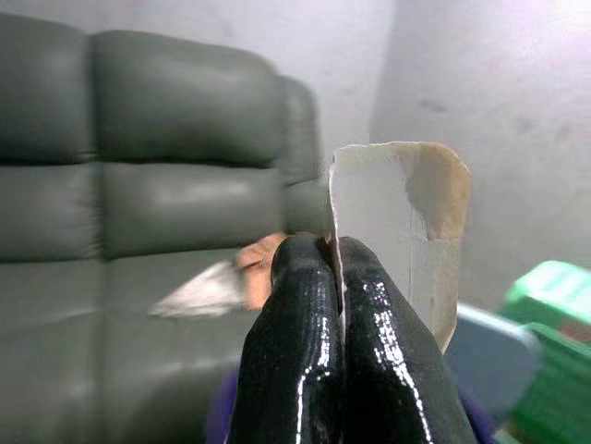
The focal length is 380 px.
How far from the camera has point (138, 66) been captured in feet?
3.004

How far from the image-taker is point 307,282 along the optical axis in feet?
0.225

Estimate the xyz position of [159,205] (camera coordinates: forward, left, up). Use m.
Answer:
(0.938, 0.359, 0.040)

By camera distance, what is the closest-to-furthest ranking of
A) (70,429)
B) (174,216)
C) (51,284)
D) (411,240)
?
(411,240) → (70,429) → (51,284) → (174,216)

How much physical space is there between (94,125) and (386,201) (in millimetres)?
974

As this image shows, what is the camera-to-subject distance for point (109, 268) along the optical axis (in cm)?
85.9

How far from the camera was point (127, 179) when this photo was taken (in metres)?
0.934

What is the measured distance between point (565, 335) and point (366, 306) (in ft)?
2.633

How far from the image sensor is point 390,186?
127 mm

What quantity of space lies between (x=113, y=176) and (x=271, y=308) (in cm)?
98.9

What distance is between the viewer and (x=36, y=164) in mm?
878

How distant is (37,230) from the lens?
844 mm

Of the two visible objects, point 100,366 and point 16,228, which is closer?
point 100,366

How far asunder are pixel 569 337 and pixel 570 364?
0.050 metres

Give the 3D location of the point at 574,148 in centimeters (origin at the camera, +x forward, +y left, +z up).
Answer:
(93.1, -68.9, 18.5)

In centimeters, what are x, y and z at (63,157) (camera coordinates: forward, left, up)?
(89.1, 57.8, 15.5)

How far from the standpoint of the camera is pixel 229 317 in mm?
772

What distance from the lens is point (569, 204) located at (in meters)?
0.943

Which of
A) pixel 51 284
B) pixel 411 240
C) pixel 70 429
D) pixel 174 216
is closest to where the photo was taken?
pixel 411 240

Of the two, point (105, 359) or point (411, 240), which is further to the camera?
point (105, 359)

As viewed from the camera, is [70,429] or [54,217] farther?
[54,217]

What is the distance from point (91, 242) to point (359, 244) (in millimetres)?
949

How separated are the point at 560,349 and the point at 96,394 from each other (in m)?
0.803
